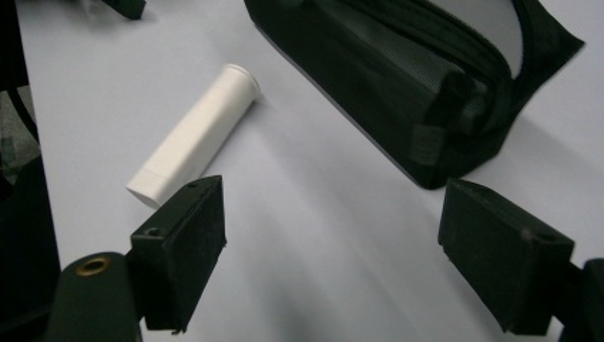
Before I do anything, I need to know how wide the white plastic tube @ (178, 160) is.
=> 25 millimeters
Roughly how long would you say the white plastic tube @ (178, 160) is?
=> 90 millimeters
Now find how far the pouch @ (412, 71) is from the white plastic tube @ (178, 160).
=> 152 millimeters
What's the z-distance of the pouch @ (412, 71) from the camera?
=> 199 millimeters
